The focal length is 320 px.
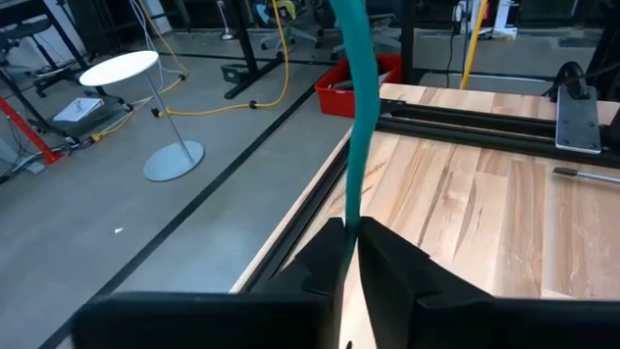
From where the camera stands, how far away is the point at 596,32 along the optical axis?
2.519 metres

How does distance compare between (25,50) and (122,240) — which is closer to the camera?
(122,240)

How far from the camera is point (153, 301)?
0.035 metres

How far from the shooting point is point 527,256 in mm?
354

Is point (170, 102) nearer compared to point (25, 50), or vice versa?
point (170, 102)

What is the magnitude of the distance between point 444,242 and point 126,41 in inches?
183.53

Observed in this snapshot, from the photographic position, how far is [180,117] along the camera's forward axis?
100.65 inches

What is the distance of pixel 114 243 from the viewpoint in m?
1.599

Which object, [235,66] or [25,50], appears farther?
[25,50]

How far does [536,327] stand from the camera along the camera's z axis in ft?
0.110

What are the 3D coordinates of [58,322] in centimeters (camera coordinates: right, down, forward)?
(-104.6, 61.4, 130.7)

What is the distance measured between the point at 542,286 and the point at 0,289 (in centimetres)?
210.4

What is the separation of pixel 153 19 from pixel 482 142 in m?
4.831

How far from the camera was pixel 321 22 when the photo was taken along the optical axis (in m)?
3.297

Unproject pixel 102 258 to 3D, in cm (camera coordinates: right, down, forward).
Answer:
(-101.2, 40.9, 153.6)

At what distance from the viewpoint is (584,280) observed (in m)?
0.323

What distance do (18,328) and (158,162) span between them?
3.506 ft
